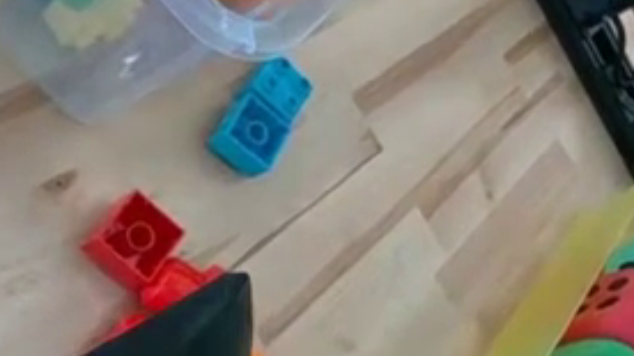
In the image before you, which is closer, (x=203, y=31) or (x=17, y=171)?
(x=203, y=31)

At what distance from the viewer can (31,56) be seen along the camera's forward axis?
348mm

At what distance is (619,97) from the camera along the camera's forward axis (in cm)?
67.9

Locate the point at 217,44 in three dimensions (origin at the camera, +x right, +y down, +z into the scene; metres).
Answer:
(-0.034, -0.046, 0.260)

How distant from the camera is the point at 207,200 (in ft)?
1.320

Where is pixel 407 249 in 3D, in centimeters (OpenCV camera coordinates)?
(6.0, 4.6, 48.4)

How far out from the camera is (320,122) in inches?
18.43

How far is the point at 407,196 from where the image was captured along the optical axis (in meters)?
0.498

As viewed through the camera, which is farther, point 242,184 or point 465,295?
point 465,295

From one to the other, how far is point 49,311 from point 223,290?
263mm

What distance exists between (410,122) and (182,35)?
0.899 feet

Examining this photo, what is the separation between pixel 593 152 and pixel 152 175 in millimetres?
438

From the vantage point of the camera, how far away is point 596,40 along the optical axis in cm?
69.8

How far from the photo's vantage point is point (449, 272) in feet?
1.650

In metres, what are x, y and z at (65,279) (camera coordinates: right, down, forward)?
(-0.112, 0.045, 0.347)

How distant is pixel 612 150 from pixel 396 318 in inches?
13.55

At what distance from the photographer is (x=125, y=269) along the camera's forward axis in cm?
34.6

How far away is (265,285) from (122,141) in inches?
4.21

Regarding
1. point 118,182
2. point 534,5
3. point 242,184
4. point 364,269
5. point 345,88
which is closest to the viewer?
point 118,182

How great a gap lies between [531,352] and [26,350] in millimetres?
289

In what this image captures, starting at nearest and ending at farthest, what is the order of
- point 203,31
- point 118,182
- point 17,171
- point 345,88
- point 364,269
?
point 203,31, point 17,171, point 118,182, point 364,269, point 345,88

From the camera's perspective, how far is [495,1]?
2.070 feet

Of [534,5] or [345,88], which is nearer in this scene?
[345,88]
